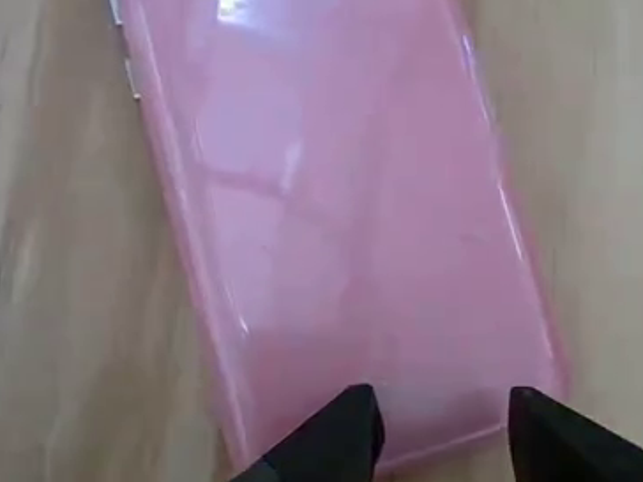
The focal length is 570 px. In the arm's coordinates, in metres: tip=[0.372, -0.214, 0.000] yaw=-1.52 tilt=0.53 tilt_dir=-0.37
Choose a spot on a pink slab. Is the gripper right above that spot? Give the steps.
Pink slab: pixel (357, 256)
Spot straight below the gripper: (443, 414)
Offset right in the picture ~ -0.017 m
Offset up in the picture ~ 0.029 m
Picture right, in the arm's axes = (cos(yaw), sin(yaw)) = (cos(-1.52), sin(-1.52)) = (0.051, -0.999)
Picture up, in the arm's axes = (-sin(yaw), cos(yaw)) = (0.999, 0.051)
Move = offset right * picture right + offset up * picture up = -0.017 * (0.051, -0.999) + 0.029 * (0.999, 0.051) = (0.028, 0.018) m
New position = tip + move = (0.372, -0.214) + (0.028, 0.018) = (0.400, -0.196) m
Length of the move = sqrt(0.028**2 + 0.018**2) = 0.033 m
Lined up (within 0.02 m)? 0.033 >= 0.02, so no
